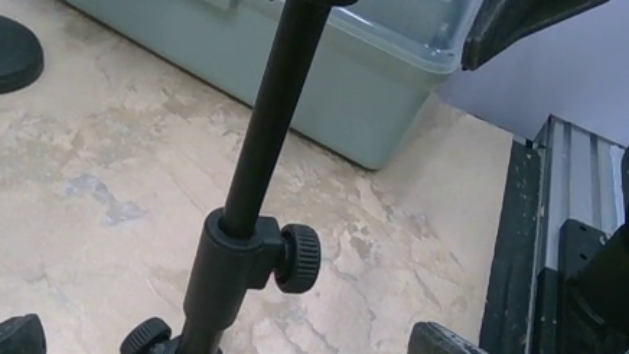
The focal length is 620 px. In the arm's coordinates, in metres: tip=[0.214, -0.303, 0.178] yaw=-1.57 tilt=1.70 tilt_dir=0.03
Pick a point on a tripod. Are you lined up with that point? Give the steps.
Tripod: pixel (248, 250)
Spot straight below the gripper: below the image
Gap right in the image ~ 0.006 m
Gap up in the image ~ 0.037 m
Image right, in the arm's axes = (cos(yaw), sin(yaw)) = (cos(-1.57), sin(-1.57)) = (0.001, -1.000)
Image up, in the arm's axes = (-sin(yaw), cos(yaw)) = (1.000, 0.001)
Move = gap right * image right + gap up * image up = 0.006 * (0.001, -1.000) + 0.037 * (1.000, 0.001) = (0.037, -0.006) m
Target = tip + move = (0.214, -0.303) + (0.037, -0.006) = (0.251, -0.309) m
Distance to move = sqrt(0.037**2 + (-0.006)**2) = 0.037 m
Lined up (within 0.02 m)? 0.037 >= 0.02, so no
